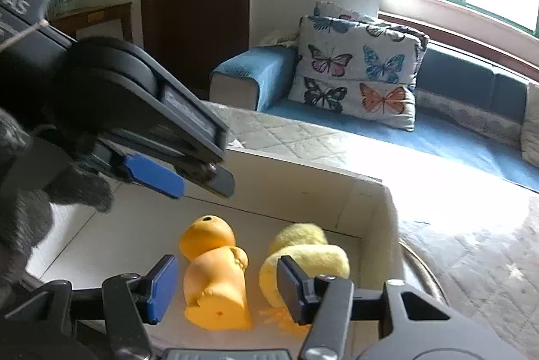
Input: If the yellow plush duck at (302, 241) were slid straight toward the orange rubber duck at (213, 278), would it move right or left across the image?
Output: left
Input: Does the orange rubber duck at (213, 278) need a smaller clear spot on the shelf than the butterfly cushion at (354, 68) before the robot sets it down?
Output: yes
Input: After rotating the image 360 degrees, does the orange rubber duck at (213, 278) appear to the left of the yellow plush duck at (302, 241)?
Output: yes
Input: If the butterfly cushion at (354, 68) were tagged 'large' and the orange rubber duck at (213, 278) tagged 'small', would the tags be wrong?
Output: no
